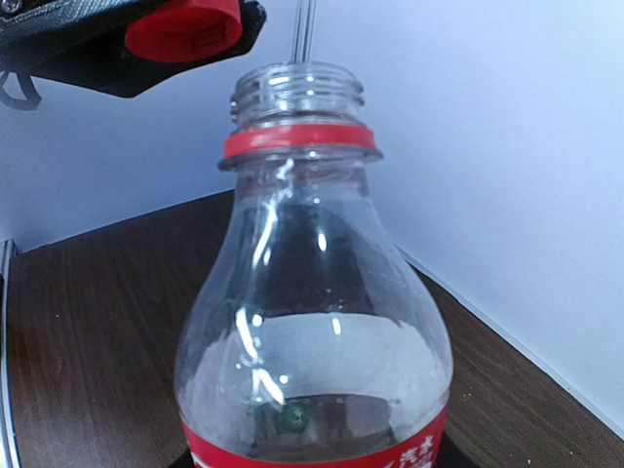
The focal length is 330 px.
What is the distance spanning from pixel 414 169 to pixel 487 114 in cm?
17.7

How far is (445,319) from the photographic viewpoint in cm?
51.1

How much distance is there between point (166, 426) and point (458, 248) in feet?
1.74

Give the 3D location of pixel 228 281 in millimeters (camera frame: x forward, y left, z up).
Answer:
(66, 18, -10)

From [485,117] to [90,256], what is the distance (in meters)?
0.72

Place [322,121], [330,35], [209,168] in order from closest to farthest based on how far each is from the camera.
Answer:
1. [322,121]
2. [330,35]
3. [209,168]

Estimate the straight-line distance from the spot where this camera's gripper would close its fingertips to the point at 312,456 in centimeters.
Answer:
4.3

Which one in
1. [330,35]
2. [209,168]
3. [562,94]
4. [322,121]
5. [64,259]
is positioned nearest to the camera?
[322,121]

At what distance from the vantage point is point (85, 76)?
9.8cm

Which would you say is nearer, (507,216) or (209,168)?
(507,216)

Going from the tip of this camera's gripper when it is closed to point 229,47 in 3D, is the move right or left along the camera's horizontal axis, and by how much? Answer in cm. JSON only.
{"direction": "left", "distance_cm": 2.6}

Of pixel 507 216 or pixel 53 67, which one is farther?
pixel 507 216

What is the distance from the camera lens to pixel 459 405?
0.38 m

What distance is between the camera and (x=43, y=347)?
0.34 metres

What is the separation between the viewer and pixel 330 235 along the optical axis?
6.5cm

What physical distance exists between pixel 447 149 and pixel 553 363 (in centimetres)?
42.0

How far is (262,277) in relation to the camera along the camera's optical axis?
0.06 m

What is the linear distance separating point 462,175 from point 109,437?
24.95 inches

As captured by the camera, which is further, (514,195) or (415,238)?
(415,238)

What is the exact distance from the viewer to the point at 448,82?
1.576ft

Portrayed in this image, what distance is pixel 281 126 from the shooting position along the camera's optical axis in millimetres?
62

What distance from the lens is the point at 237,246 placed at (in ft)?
0.22

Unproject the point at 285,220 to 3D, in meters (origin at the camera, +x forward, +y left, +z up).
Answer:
(0.065, 0.006, 0.002)

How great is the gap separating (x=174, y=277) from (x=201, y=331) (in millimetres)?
494

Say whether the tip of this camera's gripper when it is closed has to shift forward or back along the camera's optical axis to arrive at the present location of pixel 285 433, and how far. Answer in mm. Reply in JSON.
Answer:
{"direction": "back", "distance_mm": 40}

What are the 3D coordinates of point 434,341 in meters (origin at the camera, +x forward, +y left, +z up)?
(0.067, -0.026, -0.024)

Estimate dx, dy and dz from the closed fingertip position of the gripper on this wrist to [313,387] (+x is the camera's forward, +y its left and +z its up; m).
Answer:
(-0.037, 0.002, 0.027)
